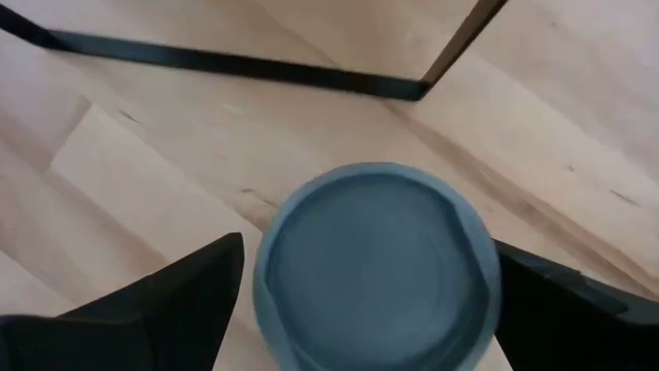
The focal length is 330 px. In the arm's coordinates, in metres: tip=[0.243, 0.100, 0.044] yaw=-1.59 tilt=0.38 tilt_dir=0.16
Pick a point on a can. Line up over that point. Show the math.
Can: at (376, 262)
Where the gripper would land: (358, 244)
Gap right in the picture ~ 0.004 m
Gap up in the picture ~ -0.002 m
Picture right, in the arm's axes = (cos(yaw), sin(yaw)) = (cos(-1.59), sin(-1.59)) = (-0.019, -1.000)
Picture up, in the arm's axes = (-sin(yaw), cos(yaw)) = (1.000, -0.019)
Move = gap right * picture right + gap up * picture up = 0.004 * (-0.019, -1.000) + (-0.002) * (1.000, -0.019) = (-0.002, -0.004) m
New position = tip + move = (0.243, 0.100) + (-0.002, -0.004) = (0.241, 0.096) m
Distance to move = sqrt((-0.002)**2 + (-0.004)**2) = 0.004 m
Already lined up (within 0.02 m)? 0.004 < 0.02, so yes
